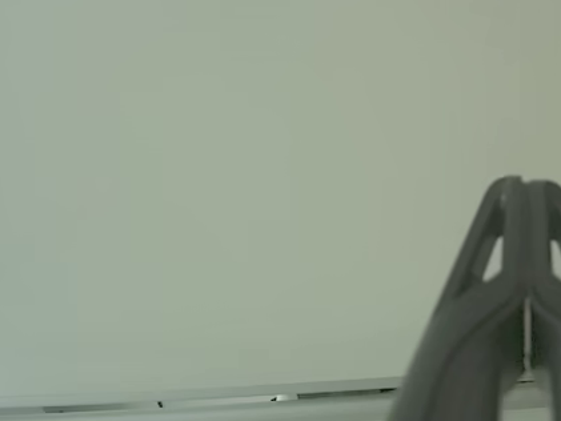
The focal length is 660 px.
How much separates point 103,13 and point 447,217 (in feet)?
1.47

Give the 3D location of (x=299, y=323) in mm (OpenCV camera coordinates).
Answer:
(28, 160, 978)

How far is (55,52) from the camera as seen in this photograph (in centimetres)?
78.4

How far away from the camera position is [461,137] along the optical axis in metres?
0.77

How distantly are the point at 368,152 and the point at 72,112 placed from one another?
324 millimetres

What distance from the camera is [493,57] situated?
0.71 metres

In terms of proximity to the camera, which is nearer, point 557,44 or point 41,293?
point 557,44

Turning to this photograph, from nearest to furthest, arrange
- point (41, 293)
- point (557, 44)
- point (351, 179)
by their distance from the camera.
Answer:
point (557, 44) → point (351, 179) → point (41, 293)

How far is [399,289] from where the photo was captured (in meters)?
0.92

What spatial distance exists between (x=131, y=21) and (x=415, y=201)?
0.37 m

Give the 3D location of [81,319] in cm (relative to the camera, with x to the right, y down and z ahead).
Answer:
(-25.5, 14.6, 101.6)

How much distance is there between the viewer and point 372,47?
0.73 m

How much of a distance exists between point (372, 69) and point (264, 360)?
491mm

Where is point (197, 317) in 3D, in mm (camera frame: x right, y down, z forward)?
(-106, 147, 992)

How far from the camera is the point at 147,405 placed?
3.595 ft

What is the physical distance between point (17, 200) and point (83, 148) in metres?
0.11

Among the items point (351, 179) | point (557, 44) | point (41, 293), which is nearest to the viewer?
point (557, 44)

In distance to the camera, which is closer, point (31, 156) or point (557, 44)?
point (557, 44)

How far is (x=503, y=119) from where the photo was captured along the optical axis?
750 mm

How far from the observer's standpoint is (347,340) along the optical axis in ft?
3.24

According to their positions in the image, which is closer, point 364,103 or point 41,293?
point 364,103

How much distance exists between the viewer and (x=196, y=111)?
0.80 meters

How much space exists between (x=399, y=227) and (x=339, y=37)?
0.871 feet
